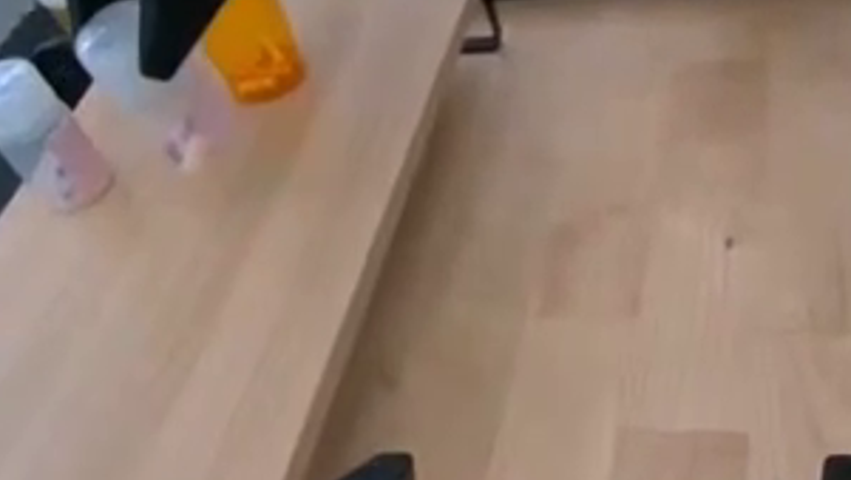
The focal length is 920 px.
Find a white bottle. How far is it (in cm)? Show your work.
Pixel: (18, 109)
Opposite edges: (7, 160), (66, 112)
Size in the image = √((66 − 7)² + (160 − 112)²) = 76 px
True size ≈ 3.2 cm
Distance = focal length × true size ÷ size in the image = 920 × 3.2 ÷ 76 = 38.7 cm
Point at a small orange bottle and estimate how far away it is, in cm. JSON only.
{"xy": [251, 44], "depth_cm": 41.4}
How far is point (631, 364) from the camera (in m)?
0.359
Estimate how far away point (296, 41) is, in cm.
46.1
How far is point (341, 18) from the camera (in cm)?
46.5
